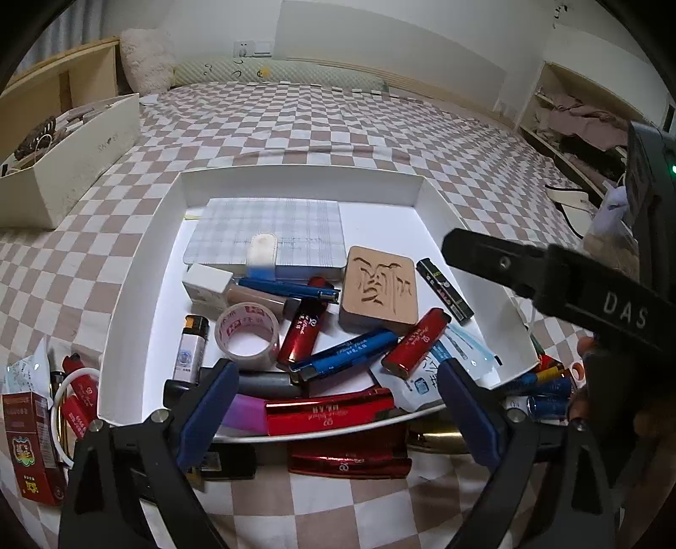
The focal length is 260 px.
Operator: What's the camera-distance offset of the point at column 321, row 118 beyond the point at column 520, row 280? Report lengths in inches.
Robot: 17.2 inches
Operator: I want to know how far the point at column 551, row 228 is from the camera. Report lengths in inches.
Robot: 17.2 inches
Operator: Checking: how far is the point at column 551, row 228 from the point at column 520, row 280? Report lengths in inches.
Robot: 22.7 inches
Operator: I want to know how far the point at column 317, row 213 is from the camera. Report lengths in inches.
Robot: 10.2 inches
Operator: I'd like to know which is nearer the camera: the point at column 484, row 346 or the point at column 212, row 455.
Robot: The point at column 212, row 455
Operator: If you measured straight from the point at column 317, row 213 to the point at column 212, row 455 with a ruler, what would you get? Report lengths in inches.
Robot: 9.2 inches
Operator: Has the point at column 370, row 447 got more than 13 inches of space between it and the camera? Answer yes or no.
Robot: No
